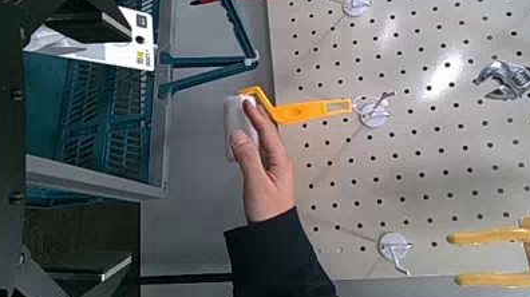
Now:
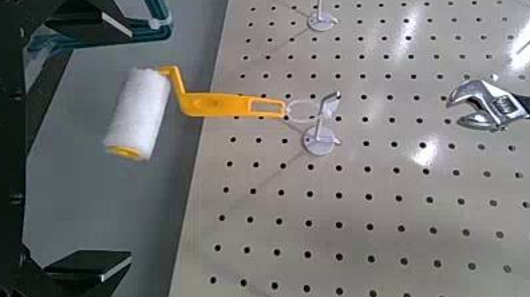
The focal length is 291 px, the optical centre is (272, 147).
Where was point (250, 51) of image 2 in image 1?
[299, 46]
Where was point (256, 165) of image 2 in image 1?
[327, 143]
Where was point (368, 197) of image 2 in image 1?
[418, 153]
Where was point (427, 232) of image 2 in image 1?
[465, 171]
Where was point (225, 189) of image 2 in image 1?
[308, 165]
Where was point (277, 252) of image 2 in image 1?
[357, 203]
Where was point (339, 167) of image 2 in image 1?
[392, 134]
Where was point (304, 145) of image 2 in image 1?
[361, 121]
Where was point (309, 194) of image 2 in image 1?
[372, 158]
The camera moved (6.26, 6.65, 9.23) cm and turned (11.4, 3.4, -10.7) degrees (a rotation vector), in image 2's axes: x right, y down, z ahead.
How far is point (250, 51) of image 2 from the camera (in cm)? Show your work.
Match in image 1: (299, 46)
Lens distortion: small
Corrected for the turn = (299, 46) rotated by (-11.4, -3.4, 10.7) degrees = (293, 112)
Parallax in y = 112 - 51 = 61 px
Pixels from centre = 112 - 147 = -35 px
Depth = (focal length * move down - pixels from centre * move ahead) / parallax = (291 * 6.65 - (-35) * 9.23) / 61 = (1935.15 - (-323.05)) / 61 = 2258.2 / 61 = 37.0 cm
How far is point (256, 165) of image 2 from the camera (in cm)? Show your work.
Match in image 1: (327, 143)
Lens distortion: small
Corrected for the turn = (327, 143) rotated by (-11.4, -3.4, 10.7) degrees = (305, 210)
Parallax in x = 305 - 256 = 49 px
Pixels from centre = 305 - 272 = 33 px
Depth = (focal length * move right - pixels from centre * move ahead) / parallax = (291 * 6.26 - 33 * 9.23) / 49 = (1821.66 - 304.59) / 49 = 1517.07 / 49 = 31.0 cm
